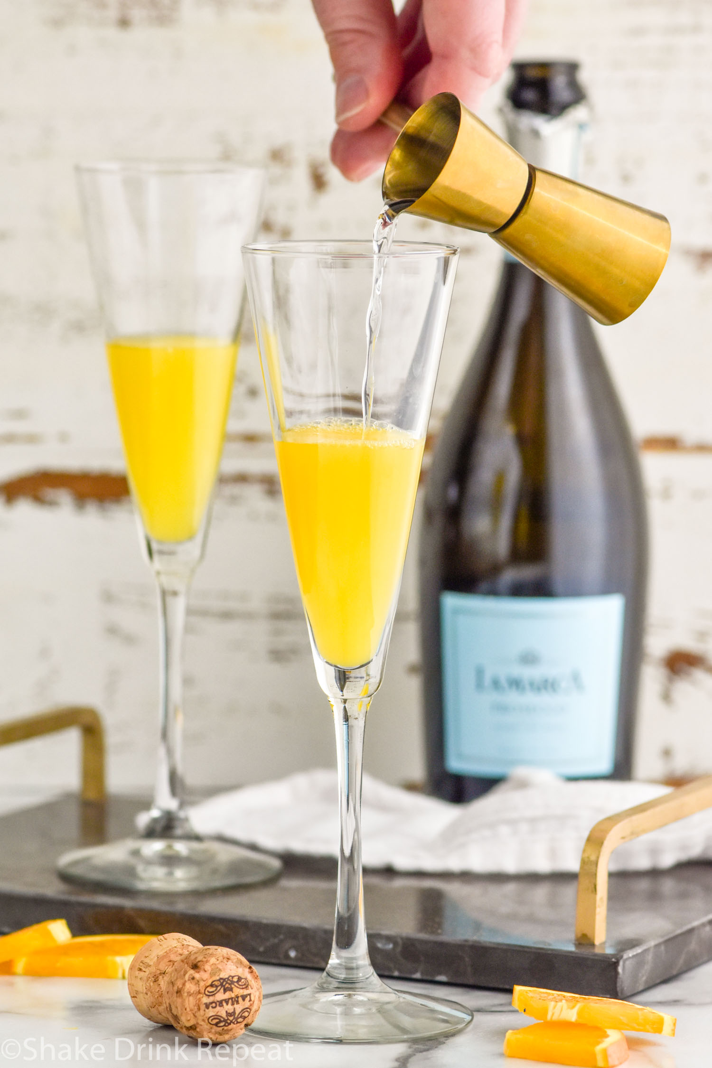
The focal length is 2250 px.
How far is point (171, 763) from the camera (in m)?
0.87
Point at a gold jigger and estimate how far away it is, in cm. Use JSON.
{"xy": [525, 208], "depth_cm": 66.8}
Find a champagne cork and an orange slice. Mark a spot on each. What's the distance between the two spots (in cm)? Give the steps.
Champagne cork: pixel (194, 987), depth ≈ 66.9 cm
Orange slice: pixel (590, 1010), depth ≈ 67.8 cm
Difference in the image plane ≈ 11.9 cm
Depth difference = 67.8 − 66.9 = 0.9 cm
Distance = √(difference in the image plane² + depth difference²) = √(11.9² + 0.9²) = 11.9 cm
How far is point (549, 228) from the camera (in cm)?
67.2
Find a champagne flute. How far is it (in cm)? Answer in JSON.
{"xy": [352, 543], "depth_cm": 69.0}
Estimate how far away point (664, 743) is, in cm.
107.6
